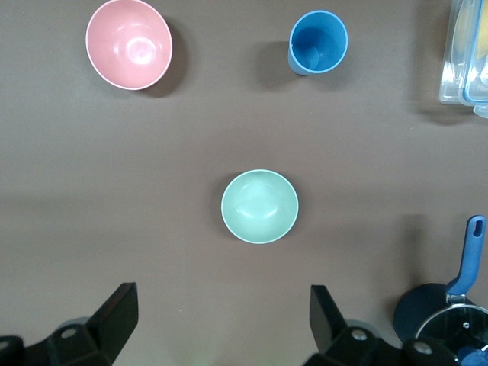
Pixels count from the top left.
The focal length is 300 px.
Input: Which direction and how far sideways to align the fingertips with the green bowl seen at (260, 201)?
A. right: 42 mm
B. left: 42 mm
Output: A
Input: The green bowl is how far from the camera?
A. 1609 mm
B. 950 mm
C. 331 mm
D. 561 mm
Output: D
